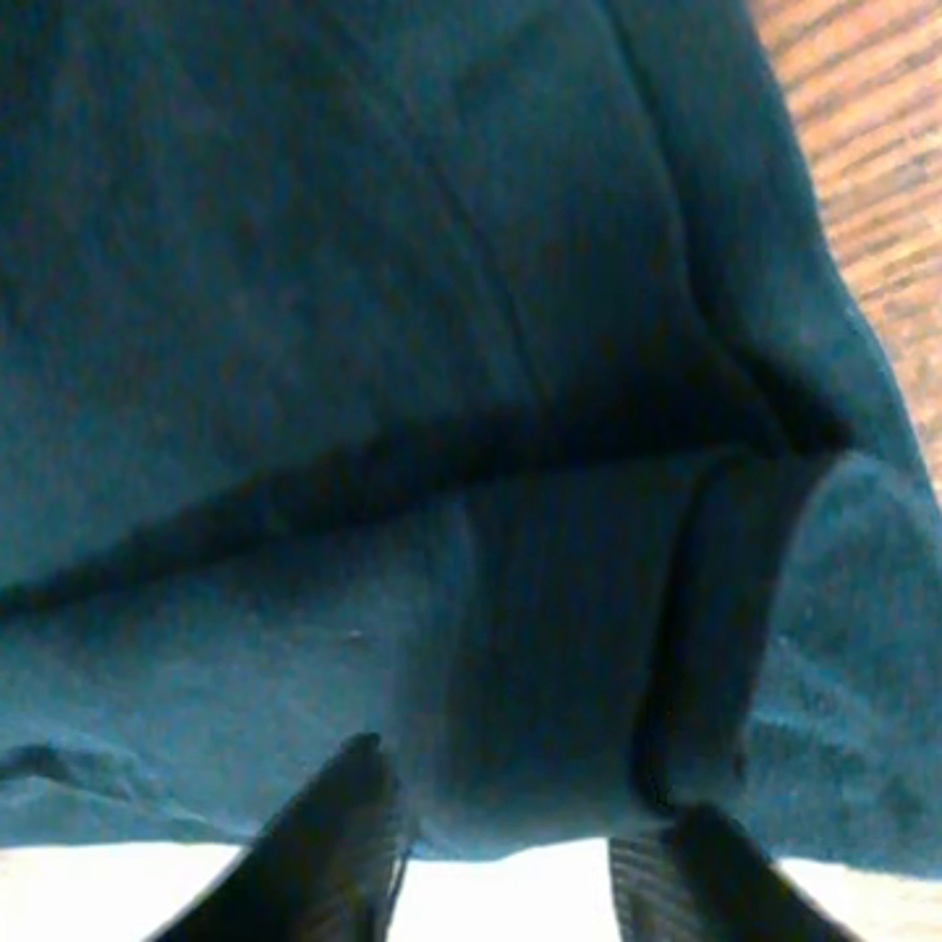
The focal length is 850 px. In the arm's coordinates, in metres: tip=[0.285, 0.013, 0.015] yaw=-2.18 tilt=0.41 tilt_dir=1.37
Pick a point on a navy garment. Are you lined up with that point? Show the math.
Navy garment: pixel (289, 404)
Where the gripper would land: (569, 634)
Offset right in the image ~ -0.038 m
Offset up in the image ~ 0.028 m
Image right, in the arm's axes = (cos(yaw), sin(yaw)) = (cos(-2.18), sin(-2.18)) = (-0.572, -0.820)
Image up, in the arm's axes = (-sin(yaw), cos(yaw)) = (0.820, -0.572)
Move = offset right * image right + offset up * image up = -0.038 * (-0.572, -0.820) + 0.028 * (0.820, -0.572) = (0.045, 0.015) m
Goal = tip + move = (0.285, 0.013) + (0.045, 0.015) = (0.330, 0.028) m
Distance to move = sqrt(0.045**2 + 0.015**2) = 0.047 m
Lined up (within 0.02 m)? 0.047 >= 0.02, so no
